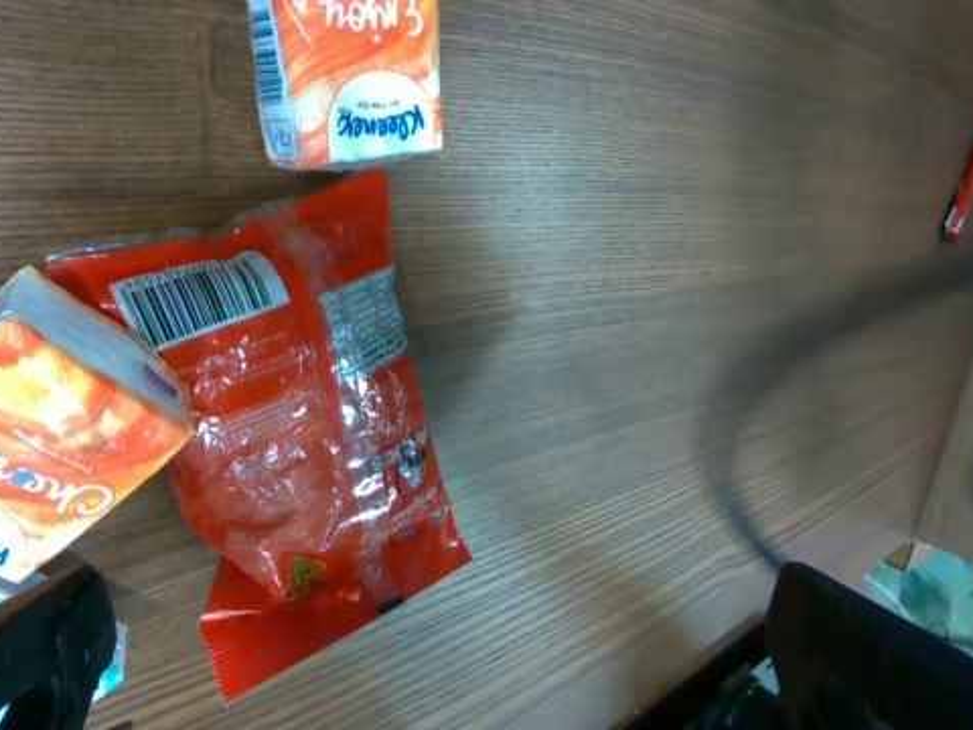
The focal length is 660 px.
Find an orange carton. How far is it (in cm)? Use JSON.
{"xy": [349, 74], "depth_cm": 19.0}
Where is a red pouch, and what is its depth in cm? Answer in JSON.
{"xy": [298, 424], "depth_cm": 20.3}
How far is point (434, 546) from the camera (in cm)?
26.7
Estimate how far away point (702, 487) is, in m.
0.464
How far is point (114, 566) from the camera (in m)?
0.221
